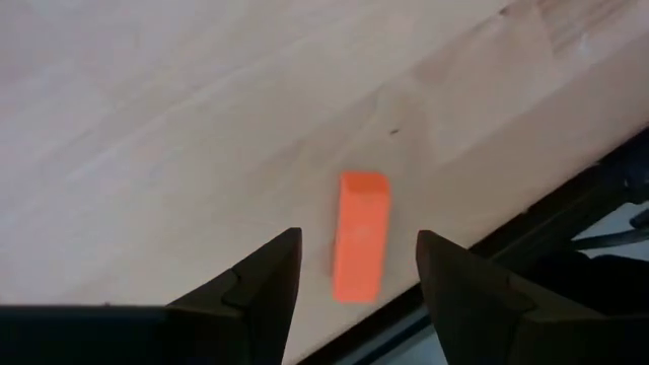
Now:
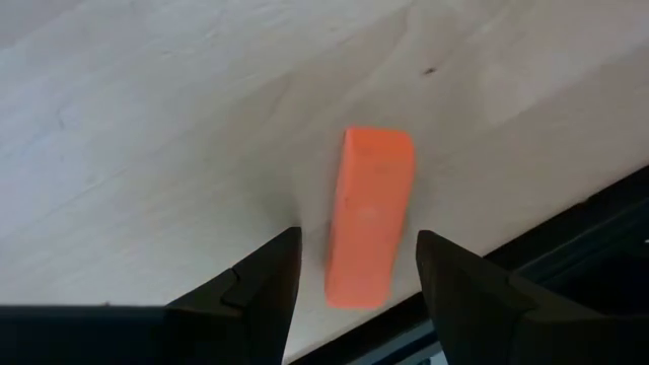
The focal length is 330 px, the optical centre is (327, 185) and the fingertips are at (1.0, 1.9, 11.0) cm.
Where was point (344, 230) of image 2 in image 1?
[342, 247]
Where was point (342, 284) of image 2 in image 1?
[344, 284]
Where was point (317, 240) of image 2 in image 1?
[324, 257]
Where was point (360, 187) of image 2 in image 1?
[351, 215]
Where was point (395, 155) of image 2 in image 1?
[374, 191]
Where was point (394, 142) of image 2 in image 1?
[373, 182]
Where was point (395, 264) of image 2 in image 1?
[384, 267]
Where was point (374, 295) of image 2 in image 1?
[370, 292]
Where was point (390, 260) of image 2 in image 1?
[380, 264]
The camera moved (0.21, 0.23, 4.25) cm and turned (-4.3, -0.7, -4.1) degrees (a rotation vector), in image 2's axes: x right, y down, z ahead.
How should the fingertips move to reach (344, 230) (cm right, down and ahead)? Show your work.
Match in image 1: (342, 247)
Lens distortion: small
With the camera's turn undone = (342, 247) rotated by (4.3, 0.7, 4.1) degrees = (342, 223)
Disparity in y = 223 - 230 = -7 px, too small to triangulate
Depth ≈ 10.2 cm
Right of the camera = (x - centre x) × depth / focal length = (344 - 327) × 10.2 / 330 = 0.5 cm
Down from the camera = (y - centre y) × depth / focal length = (230 - 185) × 10.2 / 330 = 1.4 cm
From the fingertips = (right, down, depth) - fingertips = (0.5, 1.4, 10.2) - (1.0, 1.9, 11.0) = (-0.5, -0.5, -0.8) cm
Is that point where the fingertips would close? yes
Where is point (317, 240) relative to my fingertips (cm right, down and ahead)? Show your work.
Match in image 1: (324, 257)
Lens distortion: small
With the camera's turn undone = (324, 257) rotated by (4.3, 0.7, 4.1) degrees = (324, 231)
Disparity in y = 231 - 240 = -9 px, too small to triangulate
Depth ≈ 11.2 cm
Right of the camera = (x - centre x) × depth / focal length = (317 - 327) × 11.2 / 330 = -0.3 cm
Down from the camera = (y - centre y) × depth / focal length = (240 - 185) × 11.2 / 330 = 1.9 cm
From the fingertips = (right, down, depth) - fingertips = (-0.3, 1.9, 11.2) - (1.0, 1.9, 11.0) = (-1.3, 0.0, 0.2) cm
Is that point where the fingertips would close? yes
